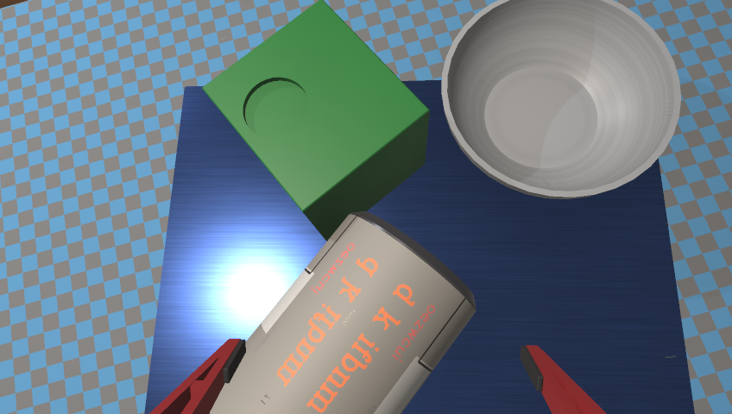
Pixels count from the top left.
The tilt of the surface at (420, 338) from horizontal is 40 degrees.
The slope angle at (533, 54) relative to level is 35 degrees.
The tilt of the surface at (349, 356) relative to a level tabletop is 10 degrees.
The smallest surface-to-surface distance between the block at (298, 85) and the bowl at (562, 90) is 13 millimetres.
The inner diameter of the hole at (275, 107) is 30 millimetres.
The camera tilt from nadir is 16 degrees.
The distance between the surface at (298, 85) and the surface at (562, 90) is 156 millimetres.
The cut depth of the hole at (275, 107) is 3 millimetres.
